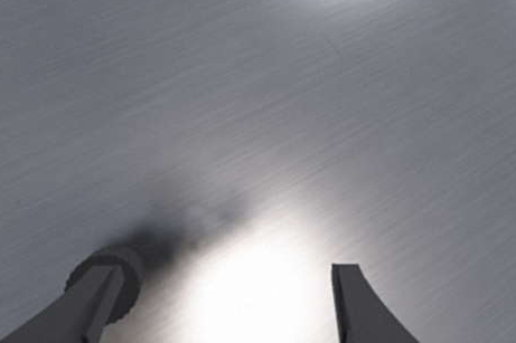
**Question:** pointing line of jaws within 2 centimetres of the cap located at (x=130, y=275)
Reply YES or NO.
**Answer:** NO

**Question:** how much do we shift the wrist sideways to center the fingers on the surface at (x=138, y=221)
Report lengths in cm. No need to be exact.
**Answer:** Left: 5 centimetres

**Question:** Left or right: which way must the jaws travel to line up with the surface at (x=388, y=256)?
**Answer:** Right

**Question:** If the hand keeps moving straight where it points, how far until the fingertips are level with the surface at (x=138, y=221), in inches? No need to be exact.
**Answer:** 2 inches

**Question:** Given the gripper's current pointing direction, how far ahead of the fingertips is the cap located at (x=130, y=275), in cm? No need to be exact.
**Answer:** 3 centimetres

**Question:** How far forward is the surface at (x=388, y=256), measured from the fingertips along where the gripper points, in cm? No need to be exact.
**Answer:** 7 centimetres

